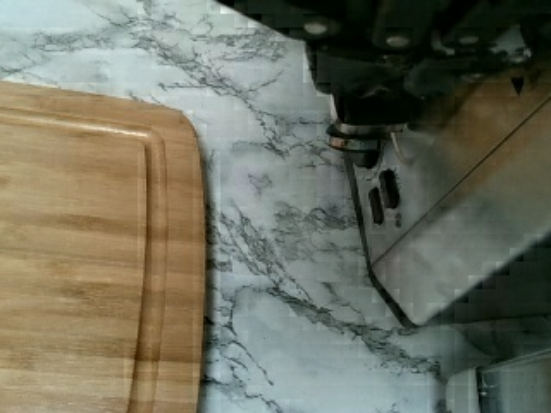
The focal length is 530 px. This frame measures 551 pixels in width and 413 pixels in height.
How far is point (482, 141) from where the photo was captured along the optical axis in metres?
0.155

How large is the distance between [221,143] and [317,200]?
60 mm

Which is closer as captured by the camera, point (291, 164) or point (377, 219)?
point (377, 219)

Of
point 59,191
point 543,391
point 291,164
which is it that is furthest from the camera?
point 291,164

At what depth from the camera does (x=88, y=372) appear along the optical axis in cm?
20.7

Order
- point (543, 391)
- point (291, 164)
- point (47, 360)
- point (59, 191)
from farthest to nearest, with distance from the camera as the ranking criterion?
point (291, 164), point (59, 191), point (47, 360), point (543, 391)

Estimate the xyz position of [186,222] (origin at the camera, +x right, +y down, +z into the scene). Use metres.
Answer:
(-0.040, 0.007, 0.240)

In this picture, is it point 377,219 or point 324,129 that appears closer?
point 377,219

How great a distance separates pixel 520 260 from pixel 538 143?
4.4 cm

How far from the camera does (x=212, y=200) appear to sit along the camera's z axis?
10.54 inches

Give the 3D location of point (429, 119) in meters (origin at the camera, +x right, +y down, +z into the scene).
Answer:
(0.053, -0.030, 0.183)

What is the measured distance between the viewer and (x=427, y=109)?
0.602 feet

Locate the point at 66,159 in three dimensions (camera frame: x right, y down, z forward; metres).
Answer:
(-0.096, -0.022, 0.244)

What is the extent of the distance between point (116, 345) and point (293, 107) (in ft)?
0.526

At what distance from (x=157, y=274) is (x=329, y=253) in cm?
8.6

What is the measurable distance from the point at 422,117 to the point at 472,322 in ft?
0.405

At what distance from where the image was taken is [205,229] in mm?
260

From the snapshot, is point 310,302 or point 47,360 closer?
point 47,360

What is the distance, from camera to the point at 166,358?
0.213 meters

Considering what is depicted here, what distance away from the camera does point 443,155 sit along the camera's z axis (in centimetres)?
17.5

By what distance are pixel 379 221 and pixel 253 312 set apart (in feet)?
0.238

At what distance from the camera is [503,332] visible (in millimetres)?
262

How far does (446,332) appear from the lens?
10.14 inches
